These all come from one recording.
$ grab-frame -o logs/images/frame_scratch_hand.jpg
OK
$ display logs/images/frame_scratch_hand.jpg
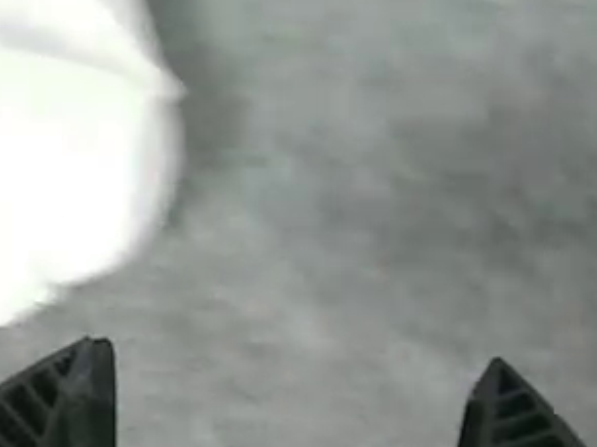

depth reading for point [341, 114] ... 23 centimeters.
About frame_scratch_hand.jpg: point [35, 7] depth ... 21 centimeters.
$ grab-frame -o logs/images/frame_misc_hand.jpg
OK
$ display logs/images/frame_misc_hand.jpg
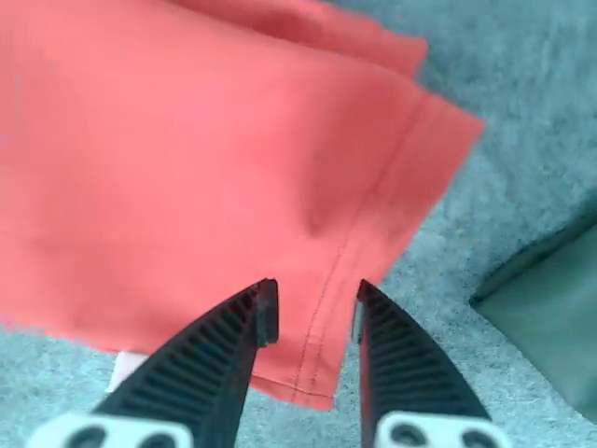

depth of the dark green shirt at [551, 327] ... 18 centimeters.
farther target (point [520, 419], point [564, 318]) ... Point [520, 419].
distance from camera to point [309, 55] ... 14 centimeters.
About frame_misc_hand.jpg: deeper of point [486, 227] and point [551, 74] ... Point [486, 227].
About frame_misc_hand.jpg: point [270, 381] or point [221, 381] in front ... Point [221, 381].
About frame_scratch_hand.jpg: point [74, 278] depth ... 22 centimeters.
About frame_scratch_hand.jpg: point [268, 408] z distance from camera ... 24 centimeters.
